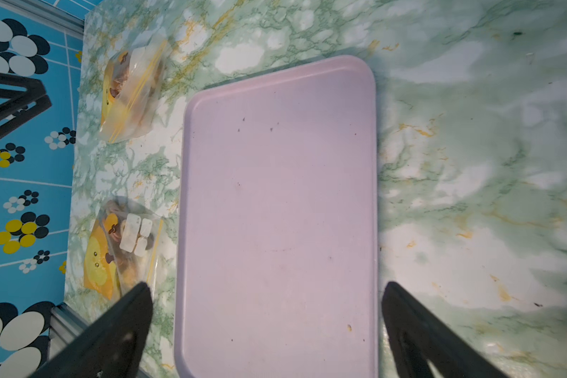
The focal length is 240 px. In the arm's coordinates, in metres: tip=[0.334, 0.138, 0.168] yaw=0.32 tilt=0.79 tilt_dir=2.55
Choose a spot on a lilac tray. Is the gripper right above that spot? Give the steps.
Lilac tray: pixel (276, 283)
Going straight down, the gripper lands at: (347, 237)
Offset right in the image ~ -0.078 m
Offset up in the image ~ -0.054 m
Image right, in the arm's axes = (cos(yaw), sin(yaw)) = (cos(0.32), sin(0.32)) = (0.949, 0.315)
Image up, in the arm's axes = (-sin(yaw), cos(yaw)) = (-0.315, 0.949)
Move = offset right * image right + offset up * image up = -0.078 * (0.949, 0.315) + (-0.054) * (-0.315, 0.949) = (-0.057, -0.076) m
Goal = tip + move = (0.334, 0.138) + (-0.057, -0.076) = (0.277, 0.062) m
Distance to move = sqrt((-0.057)**2 + (-0.076)**2) = 0.095 m
Lined up (within 0.02 m)? 0.095 >= 0.02, so no
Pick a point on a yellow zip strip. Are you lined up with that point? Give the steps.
Yellow zip strip: pixel (158, 54)
Going straight down, the gripper lands at: (347, 237)
Offset right in the image ~ -0.295 m
Offset up in the image ~ 0.255 m
Image right, in the arm's axes = (cos(yaw), sin(yaw)) = (cos(0.32), sin(0.32)) = (0.949, 0.315)
Image up, in the arm's axes = (-sin(yaw), cos(yaw)) = (-0.315, 0.949)
Move = offset right * image right + offset up * image up = -0.295 * (0.949, 0.315) + 0.255 * (-0.315, 0.949) = (-0.360, 0.149) m
Goal = tip + move = (0.334, 0.138) + (-0.360, 0.149) = (-0.026, 0.287) m
Distance to move = sqrt((-0.360)**2 + 0.149**2) = 0.390 m
Lined up (within 0.02 m)? 0.390 >= 0.02, so no
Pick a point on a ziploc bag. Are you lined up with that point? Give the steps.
Ziploc bag: pixel (132, 80)
Going straight down, the gripper lands at: (347, 237)
Offset right in the image ~ -0.350 m
Offset up in the image ~ 0.219 m
Image right, in the arm's axes = (cos(yaw), sin(yaw)) = (cos(0.32), sin(0.32)) = (0.949, 0.315)
Image up, in the arm's axes = (-sin(yaw), cos(yaw)) = (-0.315, 0.949)
Move = offset right * image right + offset up * image up = -0.350 * (0.949, 0.315) + 0.219 * (-0.315, 0.949) = (-0.401, 0.098) m
Goal = tip + move = (0.334, 0.138) + (-0.401, 0.098) = (-0.067, 0.236) m
Distance to move = sqrt((-0.401)**2 + 0.098**2) = 0.413 m
Lined up (within 0.02 m)? 0.413 >= 0.02, so no
